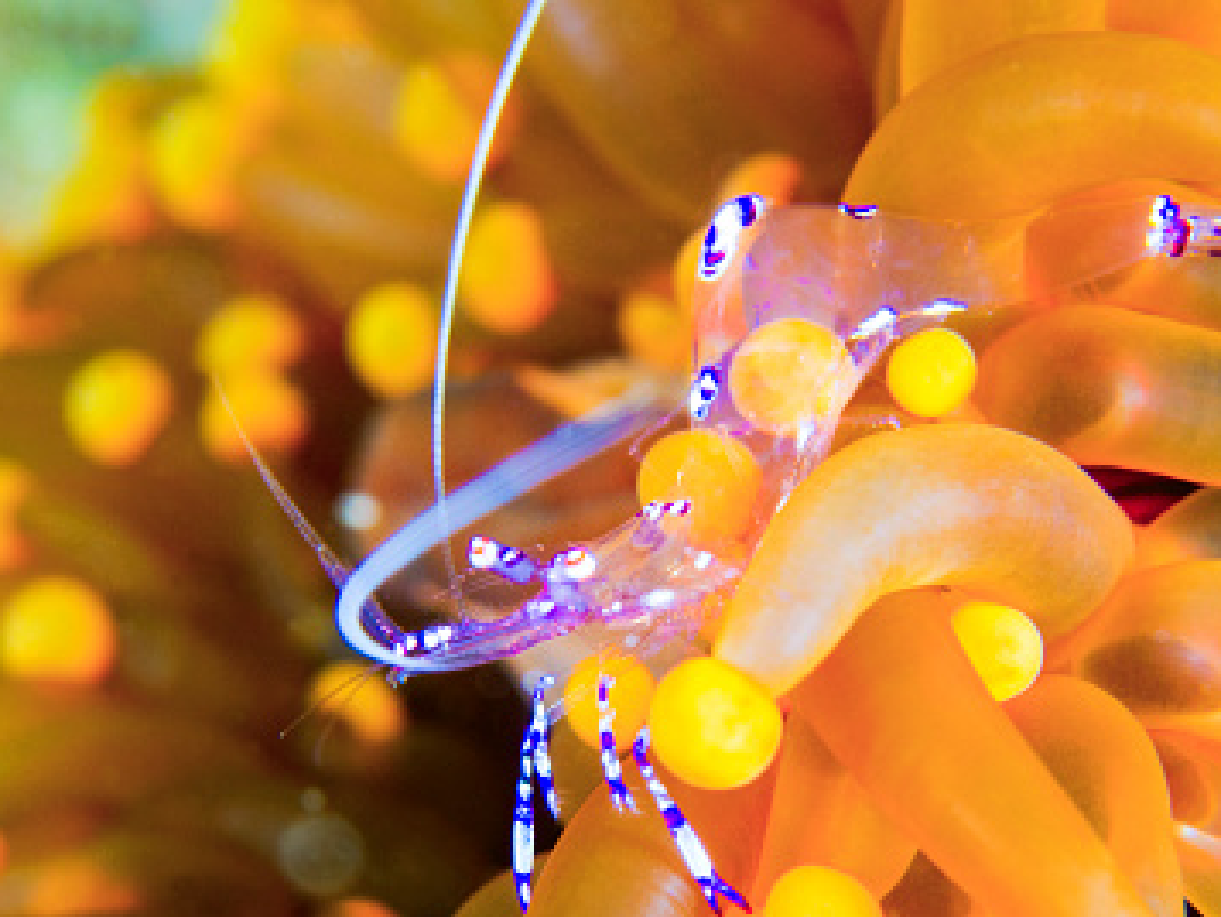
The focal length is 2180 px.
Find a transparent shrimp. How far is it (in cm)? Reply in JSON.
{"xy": [658, 545], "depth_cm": 4.5}
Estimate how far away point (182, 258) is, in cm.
5.8
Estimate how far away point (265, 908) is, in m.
0.055
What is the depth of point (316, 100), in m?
0.057
